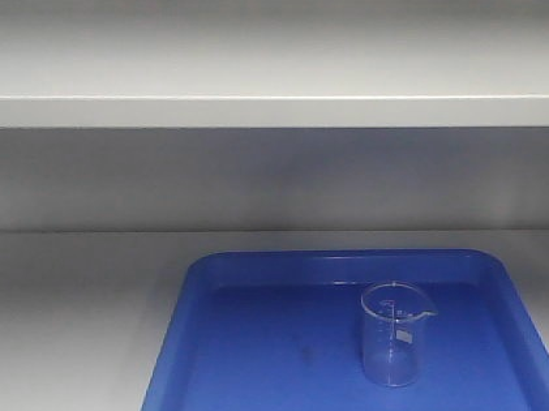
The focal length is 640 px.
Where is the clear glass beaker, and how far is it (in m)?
(390, 349), 0.589 m
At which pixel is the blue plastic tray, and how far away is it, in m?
(254, 350), 0.596 m
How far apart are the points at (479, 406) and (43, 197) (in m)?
0.581
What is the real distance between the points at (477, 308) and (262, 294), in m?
0.225
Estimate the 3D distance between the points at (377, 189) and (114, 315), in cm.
34.1
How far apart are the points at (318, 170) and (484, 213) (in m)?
0.217
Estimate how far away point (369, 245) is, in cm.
77.8
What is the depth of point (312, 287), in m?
0.690
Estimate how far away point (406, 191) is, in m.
0.804
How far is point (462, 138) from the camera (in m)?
0.773
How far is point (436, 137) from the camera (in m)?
0.772
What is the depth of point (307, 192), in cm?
80.4
